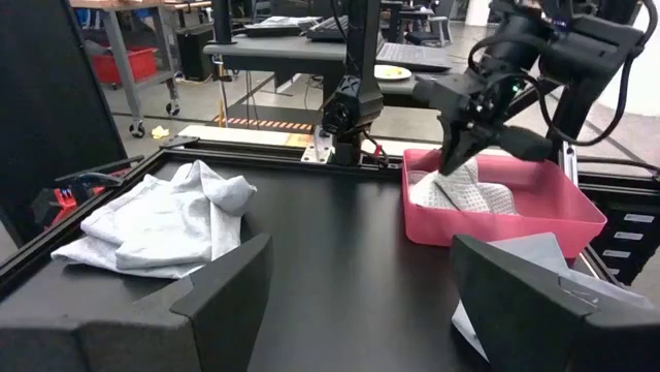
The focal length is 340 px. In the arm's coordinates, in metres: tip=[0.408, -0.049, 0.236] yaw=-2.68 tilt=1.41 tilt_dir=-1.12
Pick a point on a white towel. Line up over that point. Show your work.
White towel: at (461, 177)
Going straight down, the gripper lands: below the image
Offset right in the image ≈ 0.184 m
Offset up in the image ≈ 0.345 m
Image right, in the arm's axes = (cos(yaw), sin(yaw)) = (cos(-2.68), sin(-2.68)) = (-0.895, -0.445)
Image up, in the arm's axes = (-sin(yaw), cos(yaw)) = (0.445, -0.895)
Move = offset right * image right + offset up * image up = 0.184 * (-0.895, -0.445) + 0.345 * (0.445, -0.895) = (-0.011, -0.391) m
Target = tip + move = (0.408, -0.049) + (-0.011, -0.391) = (0.397, -0.440) m
Length of the move = sqrt((-0.011)^2 + (-0.391)^2) = 0.391 m
Lined up before moving (within 0.02 m)? 0.391 >= 0.02, so no
